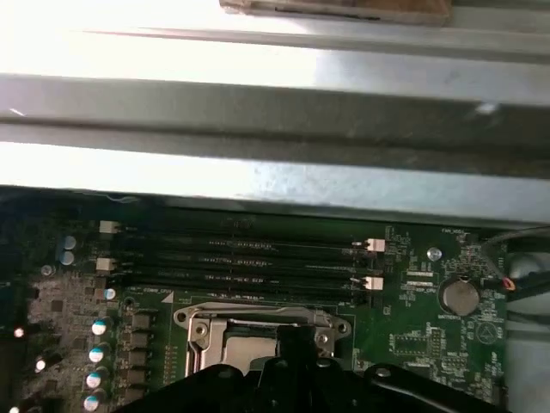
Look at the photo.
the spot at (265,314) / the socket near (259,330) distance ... 0.010 m.
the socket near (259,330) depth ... 0.193 m.
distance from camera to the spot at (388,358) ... 0.197 m.
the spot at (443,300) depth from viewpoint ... 0.194 m.
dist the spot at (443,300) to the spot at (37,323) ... 0.237 m.
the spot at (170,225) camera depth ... 0.203 m.
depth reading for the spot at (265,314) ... 0.196 m.
